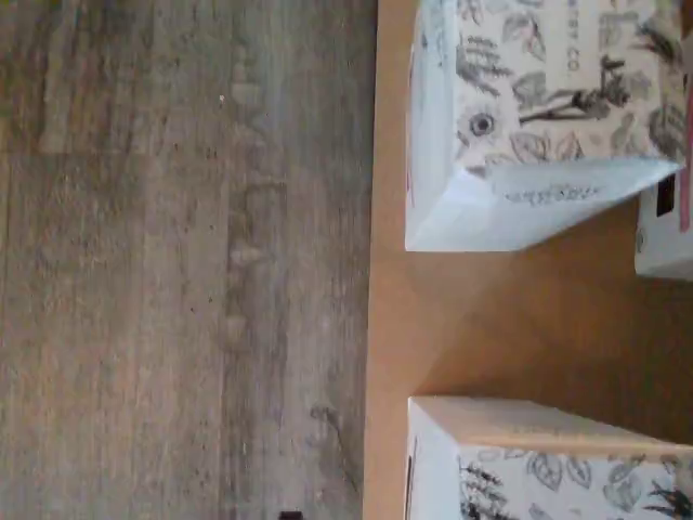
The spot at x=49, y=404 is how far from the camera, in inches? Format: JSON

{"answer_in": 16.6}

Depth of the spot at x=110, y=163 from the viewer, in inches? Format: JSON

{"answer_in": 17.1}

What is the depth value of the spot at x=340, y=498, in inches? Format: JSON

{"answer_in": 16.5}

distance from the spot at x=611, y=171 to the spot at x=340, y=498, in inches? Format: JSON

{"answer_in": 12.0}

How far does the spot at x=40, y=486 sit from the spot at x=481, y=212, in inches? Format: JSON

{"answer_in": 13.6}

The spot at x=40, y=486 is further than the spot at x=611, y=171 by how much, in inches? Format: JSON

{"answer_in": 9.1}

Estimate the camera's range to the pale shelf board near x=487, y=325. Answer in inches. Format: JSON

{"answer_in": 14.1}

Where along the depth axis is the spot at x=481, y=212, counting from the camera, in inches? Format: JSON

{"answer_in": 9.0}

